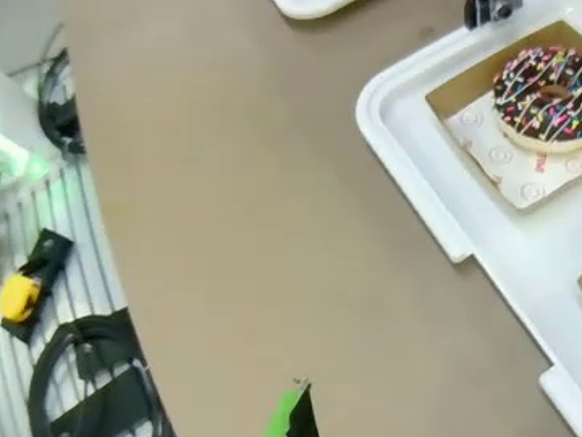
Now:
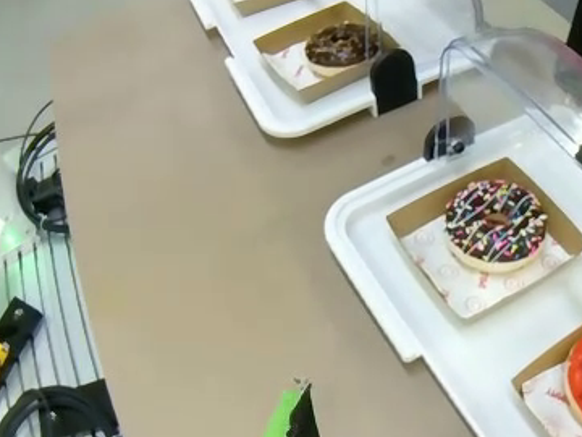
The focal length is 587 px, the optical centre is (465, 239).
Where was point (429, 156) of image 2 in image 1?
[471, 23]
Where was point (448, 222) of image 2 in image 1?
[497, 98]
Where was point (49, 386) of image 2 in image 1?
[83, 316]
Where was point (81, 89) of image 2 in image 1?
[91, 2]
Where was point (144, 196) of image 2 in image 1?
[160, 102]
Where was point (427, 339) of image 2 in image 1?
[479, 234]
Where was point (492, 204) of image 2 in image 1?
[547, 74]
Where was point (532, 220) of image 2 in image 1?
out of view
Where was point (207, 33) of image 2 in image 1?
out of view
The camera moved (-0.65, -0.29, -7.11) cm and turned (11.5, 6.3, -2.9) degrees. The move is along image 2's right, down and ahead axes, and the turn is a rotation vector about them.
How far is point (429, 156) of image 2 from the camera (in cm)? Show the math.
In image 1: (471, 23)
Lens distortion: too large to triangulate
Depth ≈ 57.2 cm
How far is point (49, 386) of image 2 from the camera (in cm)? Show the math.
In image 1: (83, 316)
Lens distortion: too large to triangulate
Depth ≈ 59.6 cm
